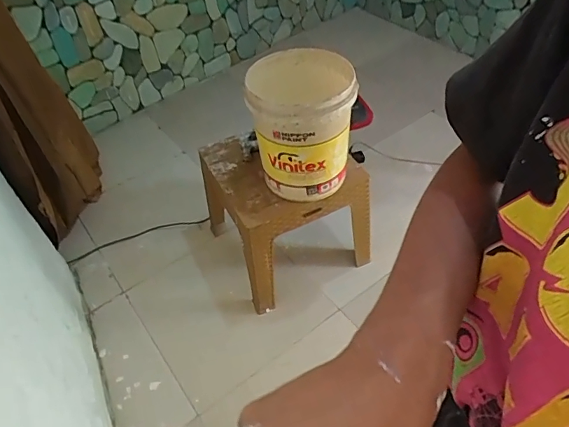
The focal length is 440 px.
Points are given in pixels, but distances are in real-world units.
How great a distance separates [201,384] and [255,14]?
2.104 m

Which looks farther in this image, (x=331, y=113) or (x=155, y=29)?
(x=155, y=29)

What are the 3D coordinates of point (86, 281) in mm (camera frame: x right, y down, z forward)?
(-755, 260, 1695)

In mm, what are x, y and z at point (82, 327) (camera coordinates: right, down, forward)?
(-690, 388, 1518)

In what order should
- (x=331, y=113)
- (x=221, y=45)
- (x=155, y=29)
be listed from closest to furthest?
(x=331, y=113) → (x=155, y=29) → (x=221, y=45)

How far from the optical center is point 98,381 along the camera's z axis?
4.659 ft

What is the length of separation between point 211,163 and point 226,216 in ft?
1.082

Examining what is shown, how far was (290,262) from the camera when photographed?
1.817 meters

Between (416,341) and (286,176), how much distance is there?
3.559ft

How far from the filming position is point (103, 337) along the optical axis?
5.186 feet

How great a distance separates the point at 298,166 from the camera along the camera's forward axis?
4.191 ft

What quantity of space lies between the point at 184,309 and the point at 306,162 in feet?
2.421

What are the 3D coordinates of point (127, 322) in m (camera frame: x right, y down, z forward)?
(-0.575, 0.398, 1.626)

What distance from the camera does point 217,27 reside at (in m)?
2.371

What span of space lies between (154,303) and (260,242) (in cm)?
54.4

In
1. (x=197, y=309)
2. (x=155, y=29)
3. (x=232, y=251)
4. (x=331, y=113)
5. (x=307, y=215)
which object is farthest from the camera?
(x=155, y=29)

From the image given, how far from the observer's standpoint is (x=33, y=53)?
1696mm

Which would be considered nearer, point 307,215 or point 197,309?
point 307,215

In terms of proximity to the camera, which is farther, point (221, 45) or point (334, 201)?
point (221, 45)

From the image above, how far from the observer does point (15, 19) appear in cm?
155.8

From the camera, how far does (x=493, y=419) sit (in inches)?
12.05

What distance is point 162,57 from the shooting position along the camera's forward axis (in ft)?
7.113

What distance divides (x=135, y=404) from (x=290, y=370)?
1.692ft
